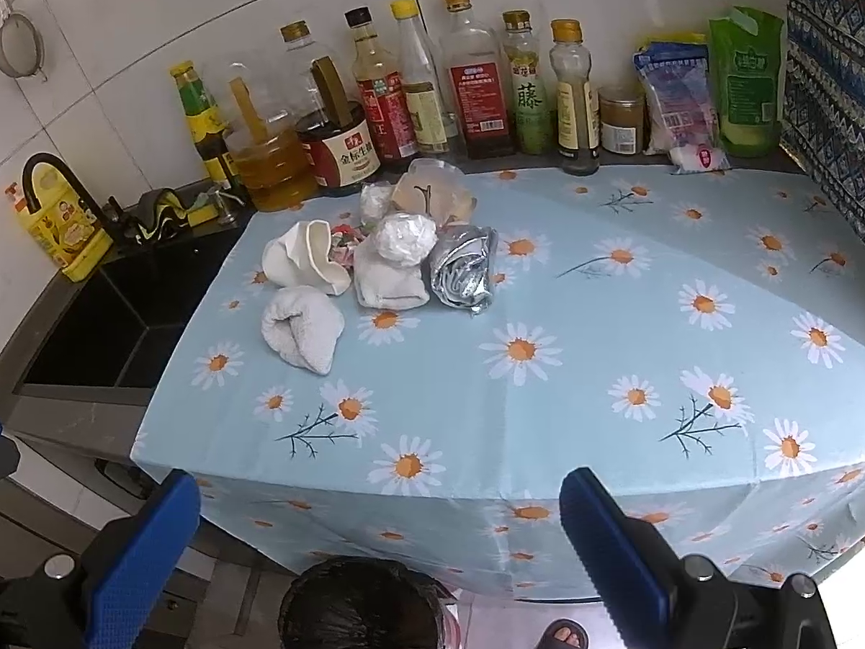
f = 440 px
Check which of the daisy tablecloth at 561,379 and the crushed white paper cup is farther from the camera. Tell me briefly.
The crushed white paper cup, by depth.
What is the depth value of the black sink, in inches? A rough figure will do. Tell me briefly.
Roughly 32 in.
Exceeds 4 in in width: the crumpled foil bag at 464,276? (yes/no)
no
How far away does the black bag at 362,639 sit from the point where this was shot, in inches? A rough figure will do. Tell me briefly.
Roughly 24 in.
